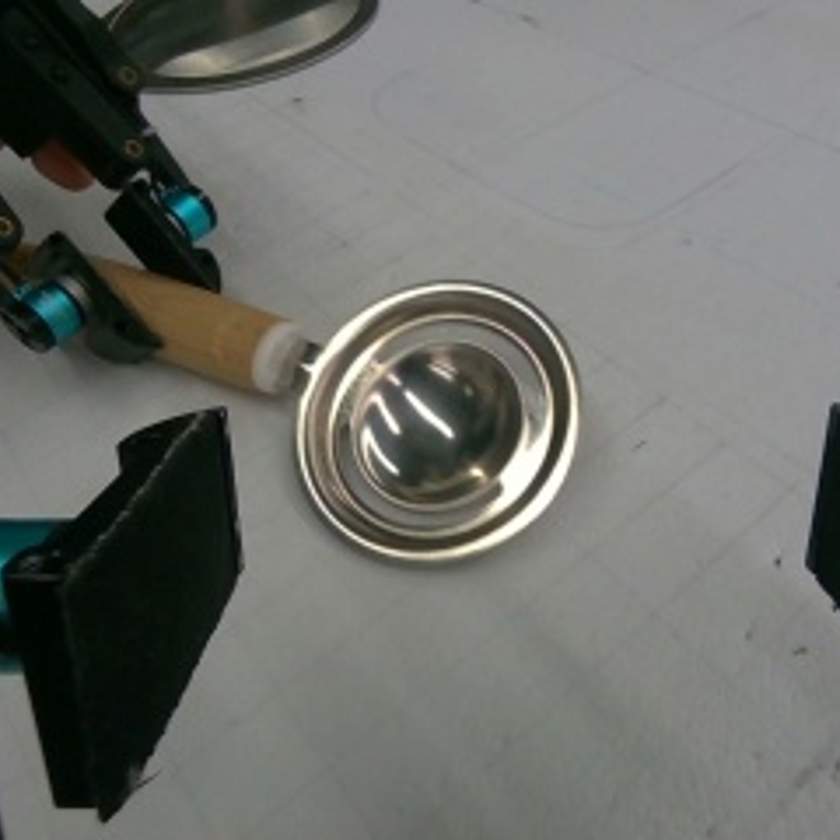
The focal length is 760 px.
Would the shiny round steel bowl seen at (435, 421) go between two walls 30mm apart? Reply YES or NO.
NO
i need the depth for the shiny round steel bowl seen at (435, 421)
Somewhere near 19.1cm.
